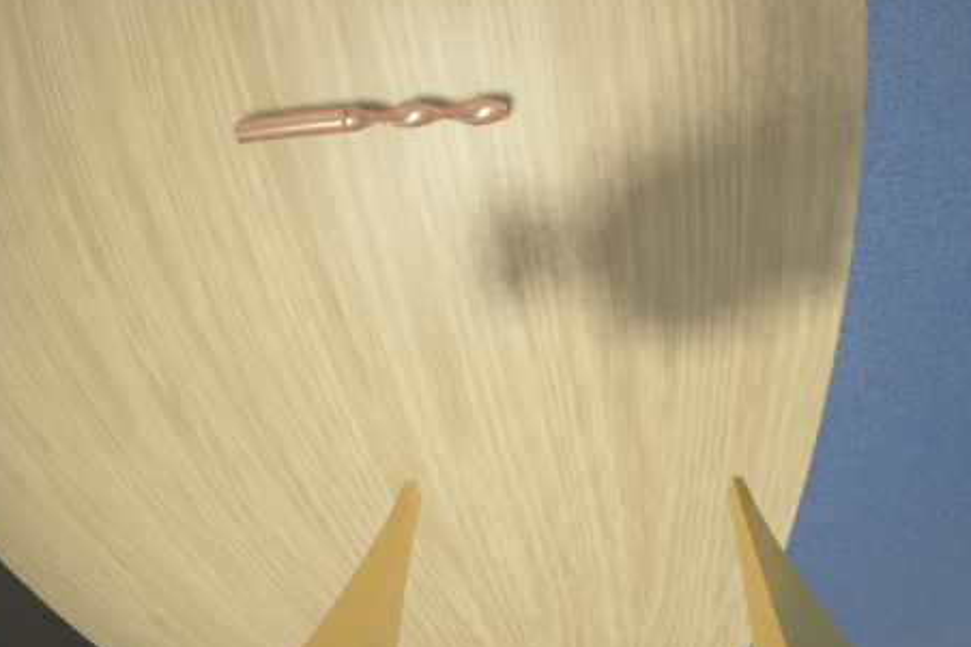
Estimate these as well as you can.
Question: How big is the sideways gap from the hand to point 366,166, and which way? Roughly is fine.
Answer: 3 inches left

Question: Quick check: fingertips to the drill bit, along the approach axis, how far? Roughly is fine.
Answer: 3 inches

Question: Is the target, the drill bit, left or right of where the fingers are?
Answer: left

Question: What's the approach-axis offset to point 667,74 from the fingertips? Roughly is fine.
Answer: 3 inches

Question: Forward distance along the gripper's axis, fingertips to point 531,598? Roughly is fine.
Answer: 3 inches

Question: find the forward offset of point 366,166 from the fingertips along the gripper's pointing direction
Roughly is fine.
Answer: 3 inches

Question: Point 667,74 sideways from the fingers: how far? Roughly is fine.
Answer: 1 inch right

